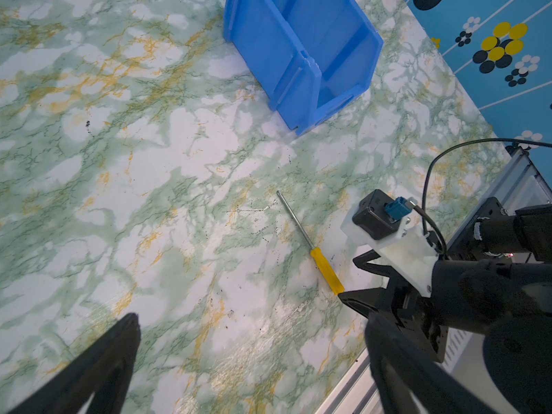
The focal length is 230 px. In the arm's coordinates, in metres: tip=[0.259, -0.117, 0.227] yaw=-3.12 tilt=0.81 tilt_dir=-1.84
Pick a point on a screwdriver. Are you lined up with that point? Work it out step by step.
Screwdriver: pixel (320, 260)
Where the gripper would land if it went straight down: (196, 291)
Gap right in the picture ≈ 0.173 m
Gap up in the picture ≈ 0.034 m
Picture right, in the arm's axes = (cos(yaw), sin(yaw)) = (cos(-3.12), sin(-3.12)) = (-1.000, -0.022)
Picture up, in the arm's axes = (-sin(yaw), cos(yaw)) = (0.022, -1.000)
Move = gap right × picture right + gap up × picture up = 0.173 × (-1.000, -0.022) + 0.034 × (0.022, -1.000) = (-0.172, -0.038) m
Goal = tip + move = (0.259, -0.117) + (-0.172, -0.038) = (0.087, -0.155) m
Length of the move = √((-0.172)² + (-0.038)²) = 0.176 m
Lined up (within 0.02 m)? 0.176 ≥ 0.02, so no
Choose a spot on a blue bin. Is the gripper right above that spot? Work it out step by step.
Blue bin: pixel (302, 62)
Where the gripper would land if it went straight down: (196, 291)
Gap right in the picture ≈ 0.105 m
Gap up in the picture ≈ 0.253 m
Picture right, in the arm's axes = (cos(yaw), sin(yaw)) = (cos(-3.12), sin(-3.12)) = (-1.000, -0.022)
Picture up, in the arm's axes = (-sin(yaw), cos(yaw)) = (0.022, -1.000)
Move = gap right × picture right + gap up × picture up = 0.105 × (-1.000, -0.022) + 0.253 × (0.022, -1.000) = (-0.099, -0.255) m
Goal = tip + move = (0.259, -0.117) + (-0.099, -0.255) = (0.160, -0.372) m
Length of the move = √((-0.099)² + (-0.255)²) = 0.274 m
Lined up (within 0.02 m)? 0.274 ≥ 0.02, so no
